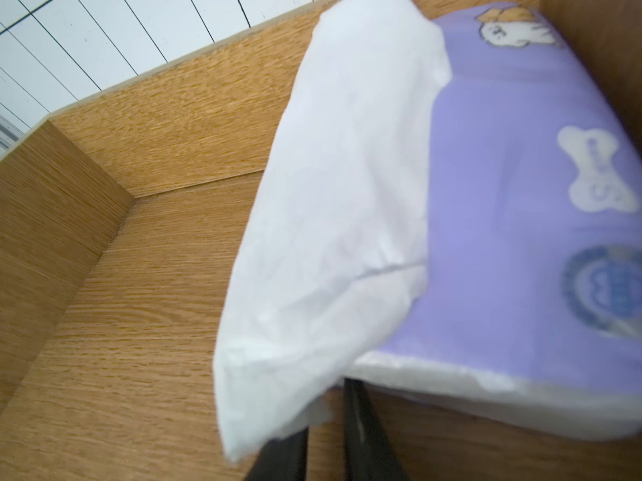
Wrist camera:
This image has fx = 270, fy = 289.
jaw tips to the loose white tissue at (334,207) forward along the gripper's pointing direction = 1.3 cm
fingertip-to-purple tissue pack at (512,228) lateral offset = right by 4.3 cm
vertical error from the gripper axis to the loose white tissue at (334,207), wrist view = up by 6.0 cm
